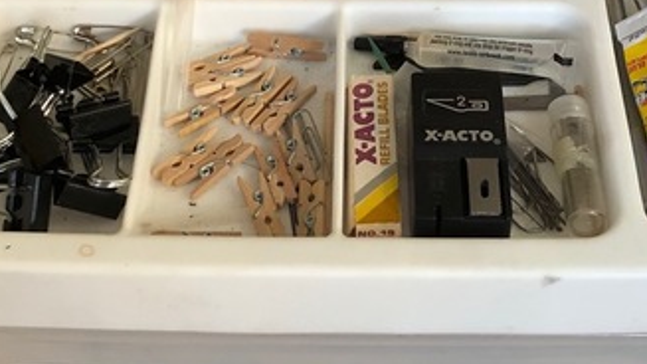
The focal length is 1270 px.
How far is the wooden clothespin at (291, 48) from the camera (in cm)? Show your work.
Opposite edges: (246, 42), (326, 51)
Real span ≈ 4.2 cm
Span in pixels = √((326 - 246)² + (51 - 42)²) = 81 px
Distance from the camera = focal length · real span / span in pixels = 1270 · 4.2 / 81 = 65.9 cm
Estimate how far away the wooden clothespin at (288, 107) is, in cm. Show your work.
Opposite edges: (312, 85), (263, 134)
Real span ≈ 3.5 cm
Span in pixels = √((312 - 263)² + (134 - 85)²) = 69 px
Distance from the camera = focal length · real span / span in pixels = 1270 · 3.5 / 69 = 64.4 cm
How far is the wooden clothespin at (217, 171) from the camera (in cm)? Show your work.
Opposite edges: (190, 198), (253, 144)
Real span ≈ 4.0 cm
Span in pixels = √((253 - 190)² + (198 - 144)²) = 83 px
Distance from the camera = focal length · real span / span in pixels = 1270 · 4.0 / 83 = 61.2 cm
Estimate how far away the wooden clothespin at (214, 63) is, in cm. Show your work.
Opposite edges: (187, 75), (249, 50)
Real span ≈ 3.4 cm
Span in pixels = √((249 - 187)² + (75 - 50)²) = 67 px
Distance from the camera = focal length · real span / span in pixels = 1270 · 3.4 / 67 = 64.4 cm
